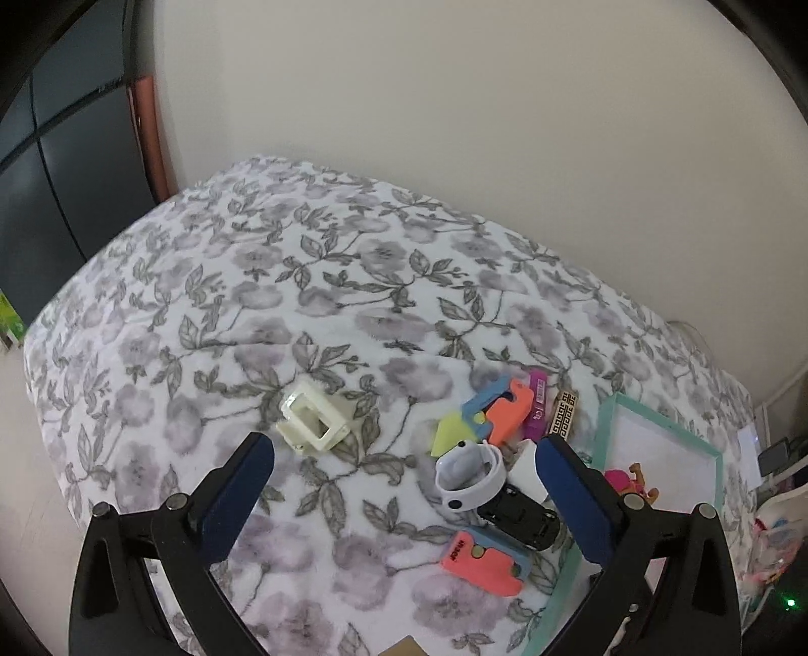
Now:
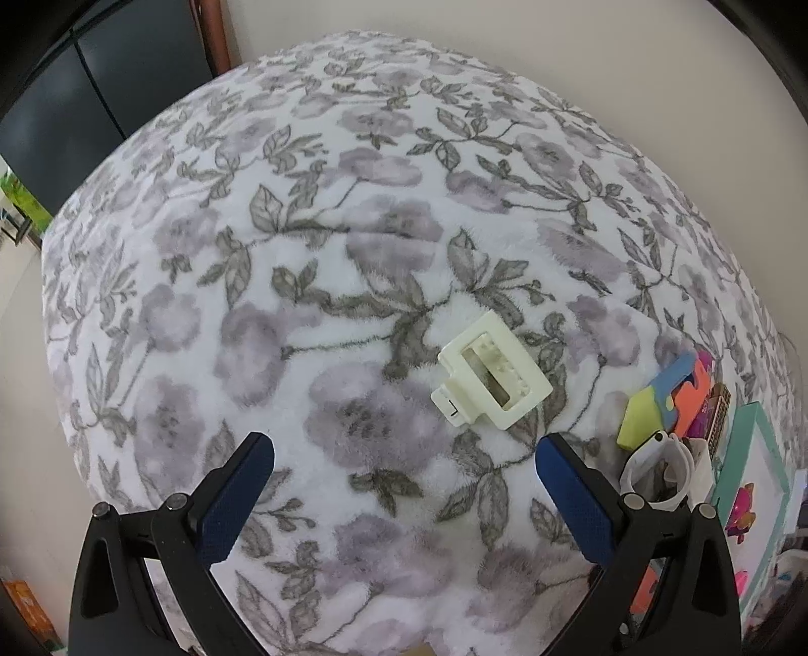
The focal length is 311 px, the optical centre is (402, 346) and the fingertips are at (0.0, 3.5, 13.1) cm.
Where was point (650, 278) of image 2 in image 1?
[461, 329]
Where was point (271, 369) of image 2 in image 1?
[195, 432]
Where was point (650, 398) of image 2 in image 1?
[458, 418]
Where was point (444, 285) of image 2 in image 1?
[290, 371]
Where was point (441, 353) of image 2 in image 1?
[284, 412]
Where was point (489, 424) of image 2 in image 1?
[319, 452]
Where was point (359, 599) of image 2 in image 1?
[256, 577]
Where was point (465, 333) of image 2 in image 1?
[292, 397]
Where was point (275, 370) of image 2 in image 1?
[197, 432]
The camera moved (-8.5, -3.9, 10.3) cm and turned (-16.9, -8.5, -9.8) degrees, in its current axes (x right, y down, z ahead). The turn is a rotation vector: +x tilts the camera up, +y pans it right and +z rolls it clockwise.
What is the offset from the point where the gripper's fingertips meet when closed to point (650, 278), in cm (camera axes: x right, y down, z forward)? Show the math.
In image 1: (461, 329)
Lens distortion: too large to triangulate
Estimated depth ≈ 19.2 cm
Right of the camera ≈ 20.5 cm
Down from the camera ≈ -5.6 cm
From the fingertips = (right, down, depth) − fingertips = (20.5, -5.6, 19.2) − (0.0, 3.5, 13.1) = (20.5, -9.1, 6.1) cm
Between the fingers? no
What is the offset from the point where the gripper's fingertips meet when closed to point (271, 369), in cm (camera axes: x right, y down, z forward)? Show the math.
In image 1: (195, 432)
Lens distortion: too large to triangulate
Estimated depth ≈ 16.6 cm
Right of the camera ≈ -7.5 cm
Down from the camera ≈ 1.3 cm
From the fingertips = (right, down, depth) − fingertips = (-7.5, 1.3, 16.6) − (0.0, 3.5, 13.1) = (-7.5, -2.2, 3.5) cm
Between the fingers? no
